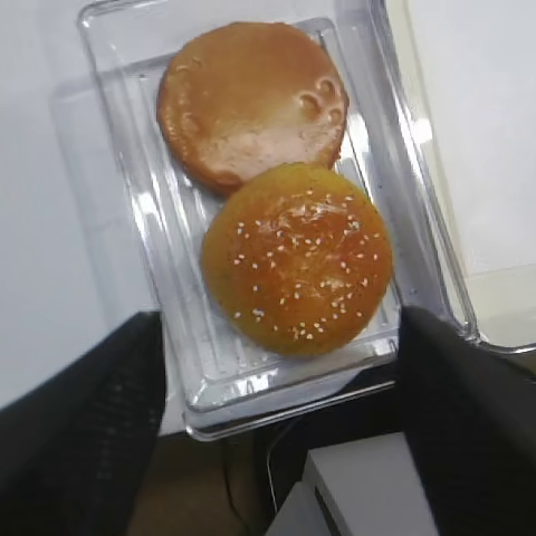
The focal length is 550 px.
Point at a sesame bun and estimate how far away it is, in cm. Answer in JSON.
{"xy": [298, 262], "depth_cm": 23.1}
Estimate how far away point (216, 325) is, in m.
0.287
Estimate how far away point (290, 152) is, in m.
0.275
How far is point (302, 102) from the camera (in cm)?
27.8
